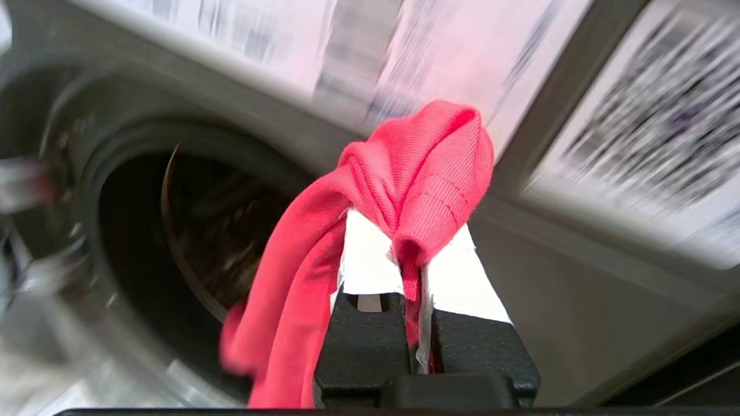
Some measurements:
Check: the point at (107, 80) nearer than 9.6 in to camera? No
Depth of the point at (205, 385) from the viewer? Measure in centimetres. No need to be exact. About 57 cm from the camera.
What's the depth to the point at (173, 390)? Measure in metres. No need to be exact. Depth: 0.59 m.
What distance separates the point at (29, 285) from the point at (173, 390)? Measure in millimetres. It's about 259 mm.
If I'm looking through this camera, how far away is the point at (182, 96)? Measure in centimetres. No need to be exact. Around 34 cm.
